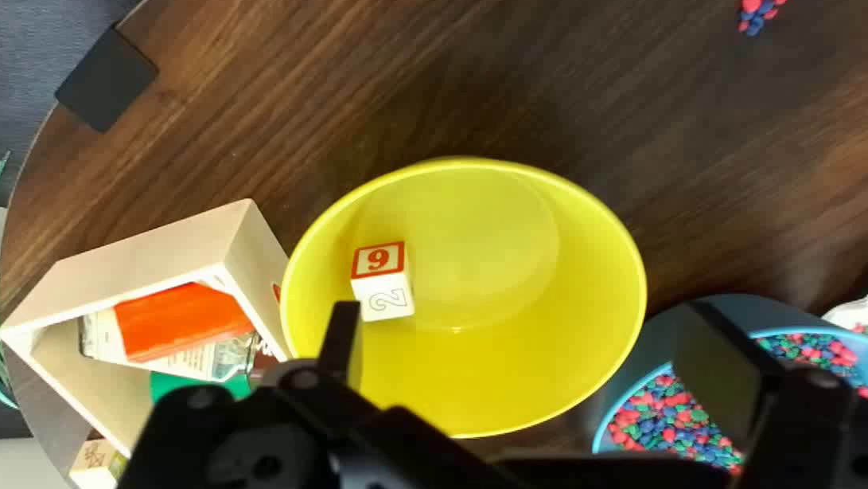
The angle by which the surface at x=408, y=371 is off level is 71°.
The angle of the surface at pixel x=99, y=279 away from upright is 0°.
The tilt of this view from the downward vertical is 35°.
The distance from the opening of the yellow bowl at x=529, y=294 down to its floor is 6.3 centimetres.
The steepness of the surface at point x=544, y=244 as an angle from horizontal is 13°.
